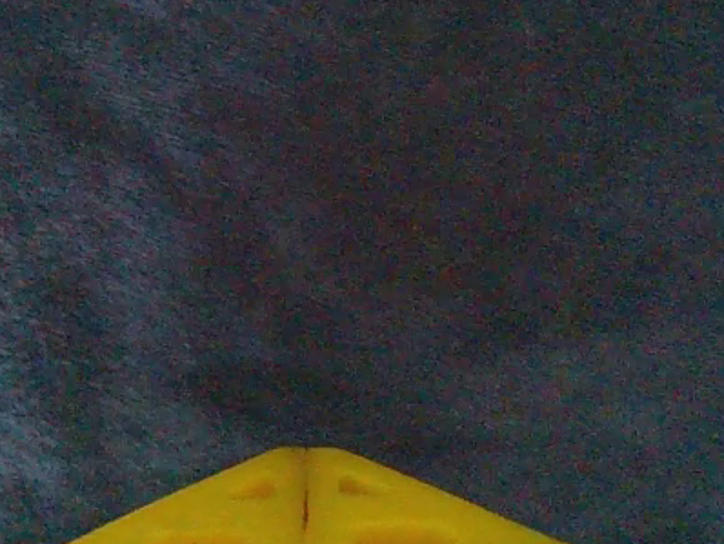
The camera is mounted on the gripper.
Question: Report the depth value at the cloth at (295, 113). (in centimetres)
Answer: 8.7 cm

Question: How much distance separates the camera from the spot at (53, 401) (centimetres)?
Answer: 10.1 cm

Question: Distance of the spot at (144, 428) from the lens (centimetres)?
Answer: 10.3 cm

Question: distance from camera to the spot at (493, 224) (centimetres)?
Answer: 9.2 cm

